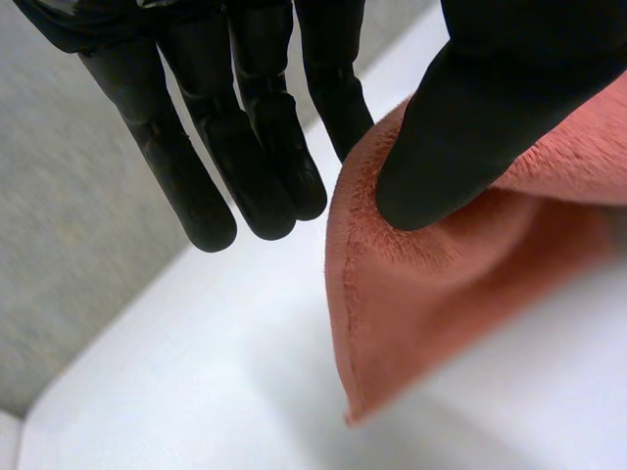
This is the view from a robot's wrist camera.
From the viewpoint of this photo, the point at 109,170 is 0.59 meters away.
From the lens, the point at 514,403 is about 0.22 meters away.
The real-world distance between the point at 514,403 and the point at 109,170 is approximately 0.60 meters.
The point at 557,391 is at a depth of 0.22 meters.
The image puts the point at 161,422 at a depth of 0.38 meters.
